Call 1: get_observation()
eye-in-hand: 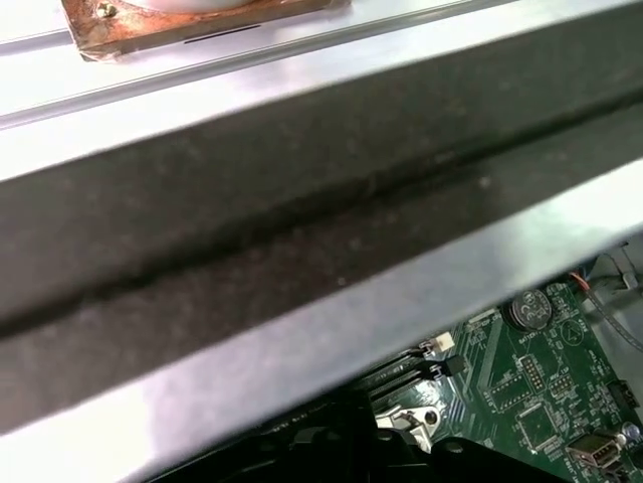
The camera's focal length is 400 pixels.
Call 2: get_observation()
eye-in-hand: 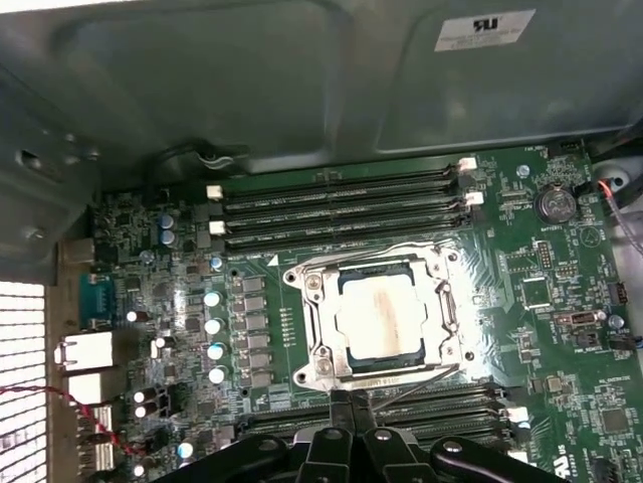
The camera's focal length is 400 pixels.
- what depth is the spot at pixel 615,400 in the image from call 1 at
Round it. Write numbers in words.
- nineteen centimetres
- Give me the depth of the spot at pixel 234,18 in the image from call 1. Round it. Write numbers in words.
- twenty-two centimetres
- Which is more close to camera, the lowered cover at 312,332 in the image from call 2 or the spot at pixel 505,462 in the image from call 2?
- the spot at pixel 505,462 in the image from call 2
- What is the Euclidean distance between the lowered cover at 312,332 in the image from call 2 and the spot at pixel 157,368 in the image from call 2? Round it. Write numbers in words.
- nine centimetres
